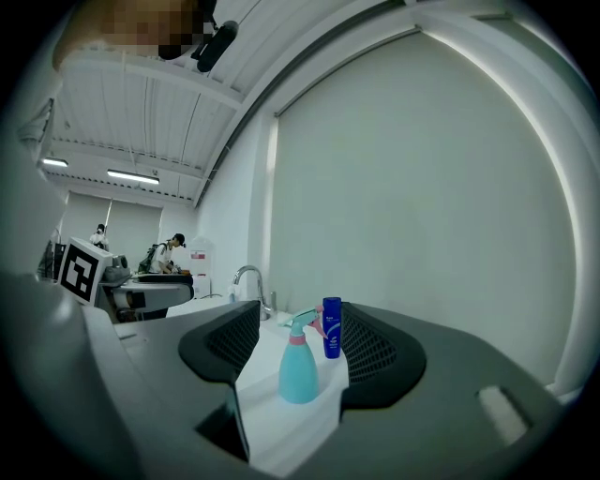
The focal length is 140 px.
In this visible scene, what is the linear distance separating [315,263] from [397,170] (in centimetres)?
53.3

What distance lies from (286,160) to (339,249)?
77.6cm

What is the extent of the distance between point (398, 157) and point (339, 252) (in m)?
0.460

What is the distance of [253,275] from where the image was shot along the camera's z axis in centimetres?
85.9

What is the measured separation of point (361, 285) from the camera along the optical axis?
0.501 metres

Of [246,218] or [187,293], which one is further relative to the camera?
[246,218]

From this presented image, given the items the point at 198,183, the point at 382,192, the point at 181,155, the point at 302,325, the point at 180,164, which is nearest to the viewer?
the point at 302,325

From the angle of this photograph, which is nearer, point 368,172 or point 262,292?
point 368,172

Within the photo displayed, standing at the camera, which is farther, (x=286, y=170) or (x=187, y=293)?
(x=286, y=170)

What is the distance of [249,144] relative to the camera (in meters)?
1.153

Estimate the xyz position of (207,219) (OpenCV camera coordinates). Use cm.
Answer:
(-157.4, -28.4, 214.3)

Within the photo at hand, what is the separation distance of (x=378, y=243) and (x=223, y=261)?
4.087 ft

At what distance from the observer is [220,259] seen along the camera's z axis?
4.207 feet

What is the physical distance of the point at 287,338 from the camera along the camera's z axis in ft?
1.364

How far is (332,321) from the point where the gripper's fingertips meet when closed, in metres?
0.308

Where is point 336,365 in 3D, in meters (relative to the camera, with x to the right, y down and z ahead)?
(0.094, 0.339, 0.291)

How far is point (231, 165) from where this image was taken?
1532 millimetres

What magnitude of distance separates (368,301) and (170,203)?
17.034 ft

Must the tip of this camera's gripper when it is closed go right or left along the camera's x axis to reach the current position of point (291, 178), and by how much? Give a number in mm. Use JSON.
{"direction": "left", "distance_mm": 55}

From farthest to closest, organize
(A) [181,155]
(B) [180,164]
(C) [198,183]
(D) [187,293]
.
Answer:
(C) [198,183]
(B) [180,164]
(A) [181,155]
(D) [187,293]

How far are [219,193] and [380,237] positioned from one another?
6.340 ft

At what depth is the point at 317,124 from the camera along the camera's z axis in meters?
0.790

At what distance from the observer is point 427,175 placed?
1.217 ft

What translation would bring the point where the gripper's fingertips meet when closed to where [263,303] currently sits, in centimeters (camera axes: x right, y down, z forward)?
(-15.6, 24.4, 47.8)

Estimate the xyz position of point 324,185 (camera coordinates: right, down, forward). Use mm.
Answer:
(124, -262, 692)

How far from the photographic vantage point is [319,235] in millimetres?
678

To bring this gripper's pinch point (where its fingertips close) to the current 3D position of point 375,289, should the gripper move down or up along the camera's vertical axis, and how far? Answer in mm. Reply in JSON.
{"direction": "down", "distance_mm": 138}
